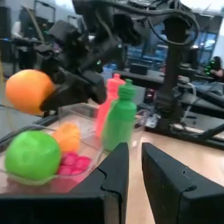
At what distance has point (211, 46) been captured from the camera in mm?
4996

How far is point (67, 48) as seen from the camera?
0.335 m

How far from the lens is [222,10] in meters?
4.836

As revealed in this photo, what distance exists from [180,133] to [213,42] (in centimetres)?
513.6

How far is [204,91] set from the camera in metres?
1.210

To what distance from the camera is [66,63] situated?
0.357 m

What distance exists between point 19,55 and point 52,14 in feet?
4.569

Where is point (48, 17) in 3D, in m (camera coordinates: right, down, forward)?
(-1.514, -2.253, 4.811)

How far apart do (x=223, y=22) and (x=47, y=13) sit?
427.3 centimetres

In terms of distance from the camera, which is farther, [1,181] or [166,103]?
[166,103]

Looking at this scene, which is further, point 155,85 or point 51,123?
point 155,85

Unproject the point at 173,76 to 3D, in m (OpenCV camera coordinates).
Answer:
(0.203, -0.116, 0.666)

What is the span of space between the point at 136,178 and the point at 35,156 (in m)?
0.259

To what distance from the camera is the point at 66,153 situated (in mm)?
349

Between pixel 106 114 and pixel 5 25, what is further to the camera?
pixel 5 25

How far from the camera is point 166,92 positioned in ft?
2.277

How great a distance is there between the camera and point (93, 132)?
59.2 centimetres

